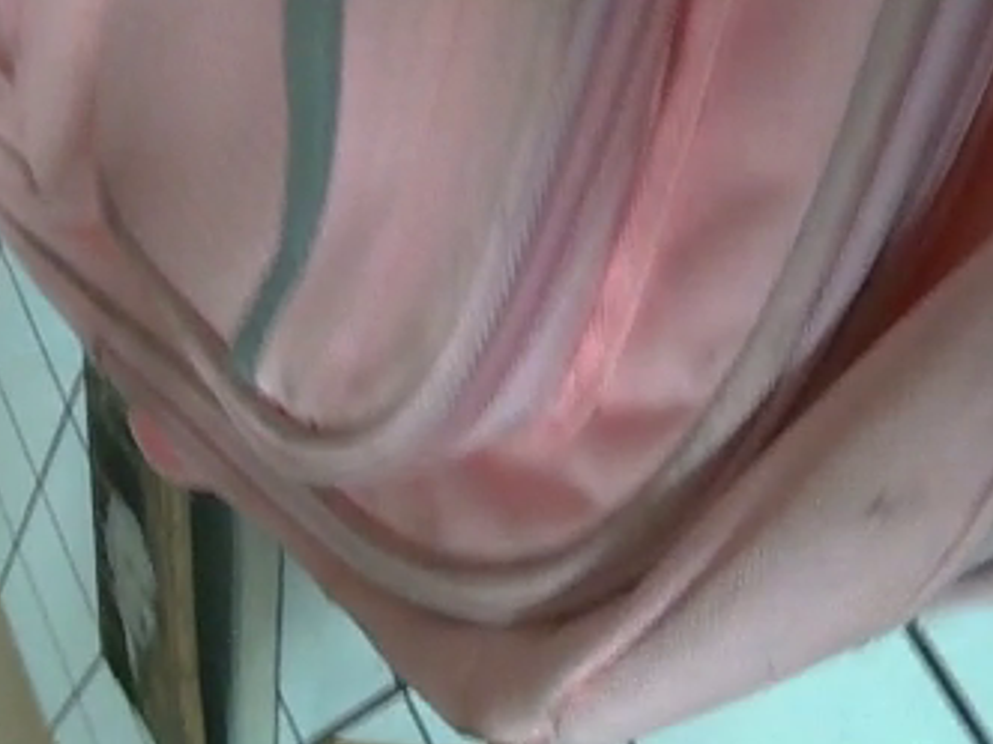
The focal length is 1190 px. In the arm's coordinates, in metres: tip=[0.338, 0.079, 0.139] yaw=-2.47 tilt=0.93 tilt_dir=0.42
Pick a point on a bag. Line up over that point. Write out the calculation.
Bag: pixel (695, 85)
Where the gripper would land: (799, 549)
Gap right in the picture ~ -0.036 m
Gap up in the picture ~ 0.040 m
Picture right, in the arm's axes = (cos(yaw), sin(yaw)) = (cos(-2.47), sin(-2.47)) = (-0.783, -0.622)
Picture up, in the arm's axes = (-sin(yaw), cos(yaw)) = (0.622, -0.783)
Move = gap right * picture right + gap up * picture up = -0.036 * (-0.783, -0.622) + 0.040 * (0.622, -0.783) = (0.053, -0.009) m
New position = tip + move = (0.338, 0.079) + (0.053, -0.009) = (0.391, 0.070) m
Length of the move = sqrt(0.053**2 + (-0.009)**2) = 0.054 m
Lined up to begin with (within 0.02 m)? 0.054 >= 0.02, so no
